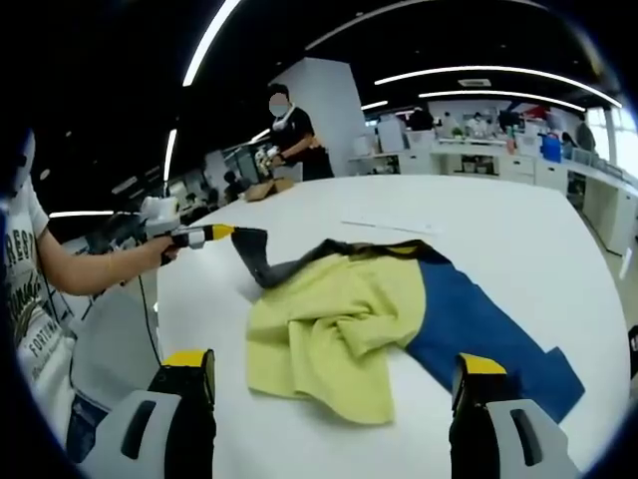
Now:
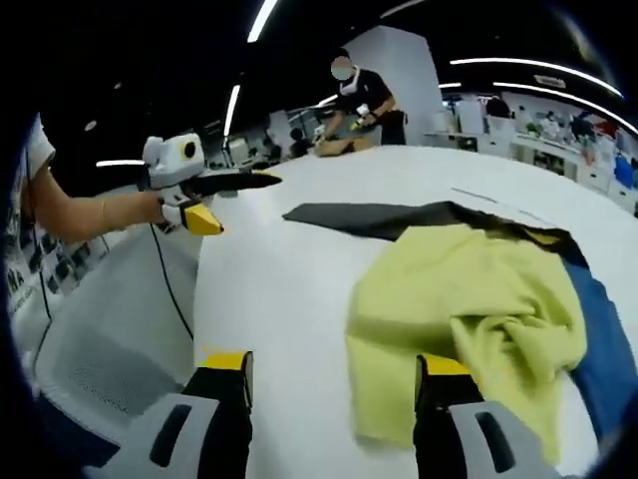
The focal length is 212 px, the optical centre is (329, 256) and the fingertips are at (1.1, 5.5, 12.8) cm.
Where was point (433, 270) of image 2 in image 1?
[300, 293]
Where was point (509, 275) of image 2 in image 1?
[356, 286]
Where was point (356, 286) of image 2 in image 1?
[250, 310]
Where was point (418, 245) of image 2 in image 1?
[300, 275]
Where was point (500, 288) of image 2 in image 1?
[342, 297]
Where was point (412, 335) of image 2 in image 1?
[278, 335]
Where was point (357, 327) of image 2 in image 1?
[250, 334]
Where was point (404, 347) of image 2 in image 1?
[275, 343]
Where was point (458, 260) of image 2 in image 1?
[321, 283]
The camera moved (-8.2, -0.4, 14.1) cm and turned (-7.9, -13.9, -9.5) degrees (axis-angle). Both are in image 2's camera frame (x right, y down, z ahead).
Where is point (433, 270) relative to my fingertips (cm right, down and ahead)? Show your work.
Match in image 1: (300, 293)
Lens distortion: too large to triangulate
Depth by eye ≈ 20.8 cm
Right of the camera ≈ 11.1 cm
Down from the camera ≈ 1.6 cm
From the fingertips = (right, down, depth) - fingertips = (11.1, 1.6, 20.8) - (1.1, 5.5, 12.8) = (10.0, -3.9, 8.0) cm
If I closed now, would that point be between the fingertips? no
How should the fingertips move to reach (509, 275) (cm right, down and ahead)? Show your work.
Match in image 1: (356, 286)
Lens distortion: too large to triangulate
Depth by eye ≈ 16.2 cm
Right of the camera ≈ 18.9 cm
Down from the camera ≈ 2.1 cm
From the fingertips = (right, down, depth) - fingertips = (18.9, 2.1, 16.2) - (1.1, 5.5, 12.8) = (17.8, -3.4, 3.4) cm
If I closed now, would that point be between the fingertips? no
